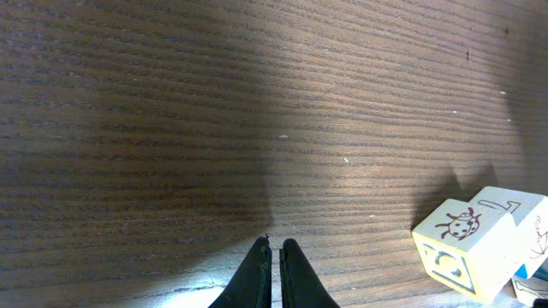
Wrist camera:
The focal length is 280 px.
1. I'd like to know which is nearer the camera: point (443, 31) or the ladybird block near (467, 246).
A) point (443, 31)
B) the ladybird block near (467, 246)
B)
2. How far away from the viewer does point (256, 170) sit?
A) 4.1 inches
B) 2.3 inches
A)
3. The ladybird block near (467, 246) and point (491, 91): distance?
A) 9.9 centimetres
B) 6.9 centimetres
A)
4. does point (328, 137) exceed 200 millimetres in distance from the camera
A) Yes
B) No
B)
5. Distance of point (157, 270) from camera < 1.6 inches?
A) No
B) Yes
A)
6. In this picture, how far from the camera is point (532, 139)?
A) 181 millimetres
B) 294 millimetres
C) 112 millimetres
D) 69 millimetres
A)
